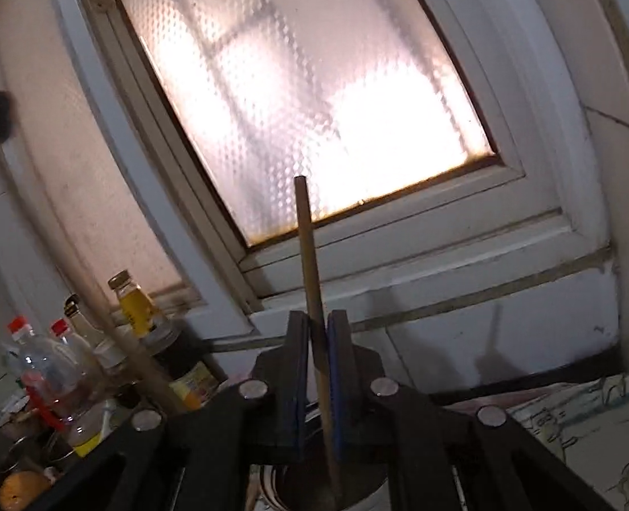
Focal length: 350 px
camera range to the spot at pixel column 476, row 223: 28cm
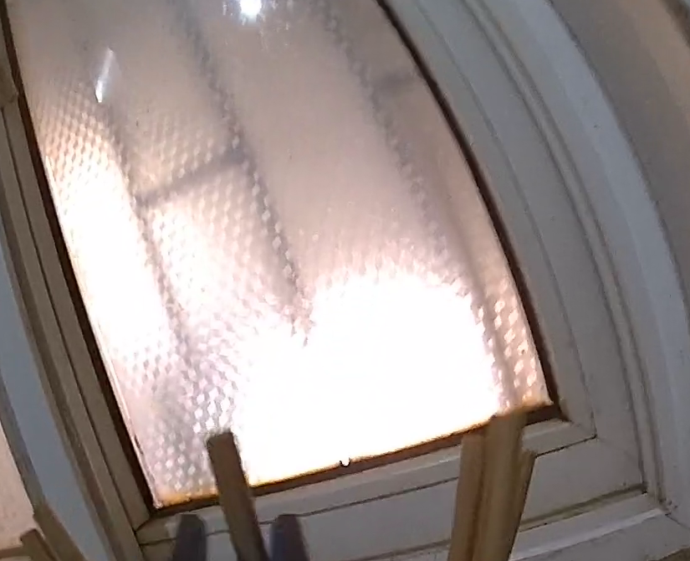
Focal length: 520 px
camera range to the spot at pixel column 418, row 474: 29cm
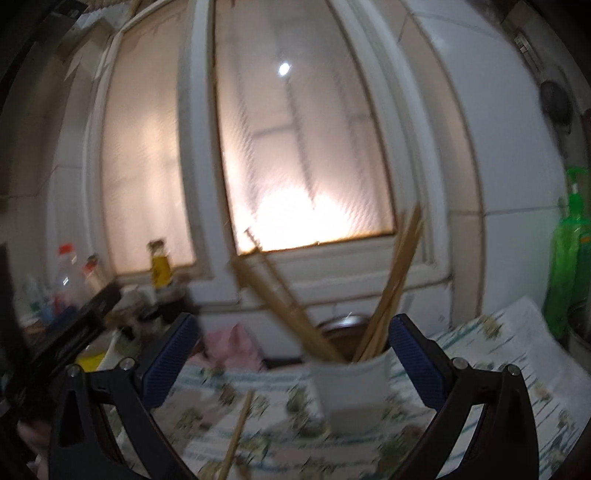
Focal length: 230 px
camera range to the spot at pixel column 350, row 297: 34cm
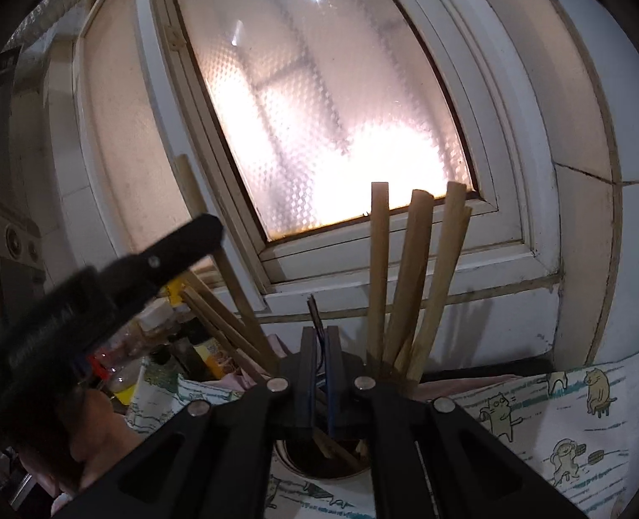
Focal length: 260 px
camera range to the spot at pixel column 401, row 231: 28cm
